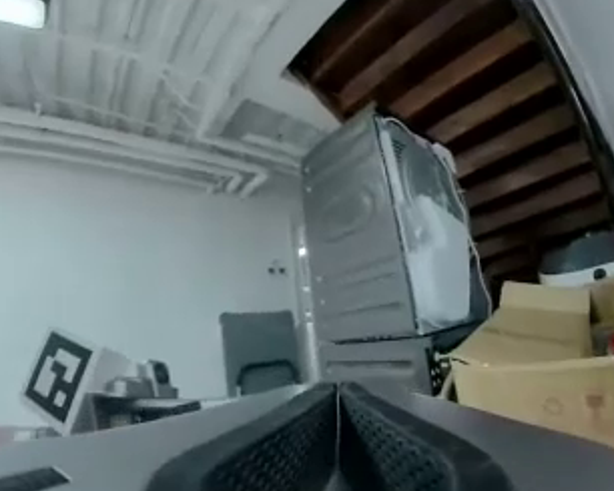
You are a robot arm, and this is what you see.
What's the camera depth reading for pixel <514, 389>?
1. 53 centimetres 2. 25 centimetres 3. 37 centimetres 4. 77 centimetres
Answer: 3. 37 centimetres
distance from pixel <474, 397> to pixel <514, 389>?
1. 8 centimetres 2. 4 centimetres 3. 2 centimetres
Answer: 1. 8 centimetres
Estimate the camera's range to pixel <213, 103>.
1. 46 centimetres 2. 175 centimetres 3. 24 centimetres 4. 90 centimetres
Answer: 2. 175 centimetres
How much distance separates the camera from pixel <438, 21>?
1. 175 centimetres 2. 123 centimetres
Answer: 2. 123 centimetres
